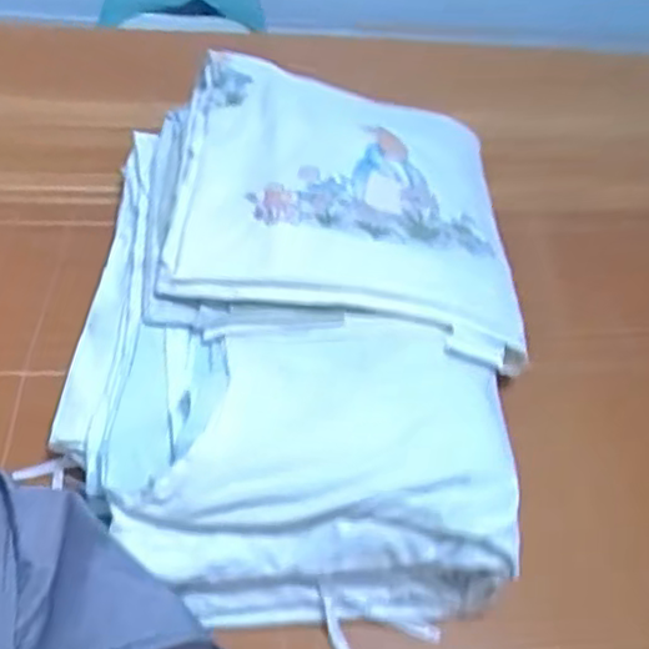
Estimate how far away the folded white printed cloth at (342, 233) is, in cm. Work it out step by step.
Edge pixels: (163, 248), (526, 333)
Real span: about 32.5 cm
Span in the image = sqrt((526 - 163)^2 + (333 - 248)^2) = 373 px
Focal length: about 820 px
Depth = focal length * real span / span in the image = 820 * 32.5 / 373 = 71.4 cm
